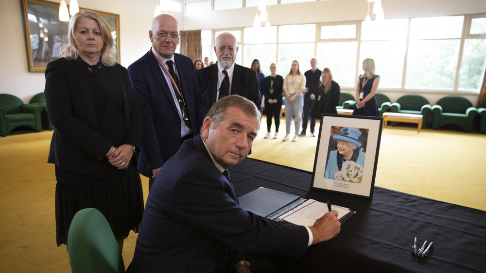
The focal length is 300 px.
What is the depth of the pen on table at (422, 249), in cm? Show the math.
Opposite edges: (426, 240), (418, 255)
Real size ≈ 6.4 cm
Size in pixels = √((426 - 418)² + (255 - 240)²) = 17 px
Distance from the camera = focal length × real size / size in pixels = 300 × 6.4 / 17 = 112.9 cm
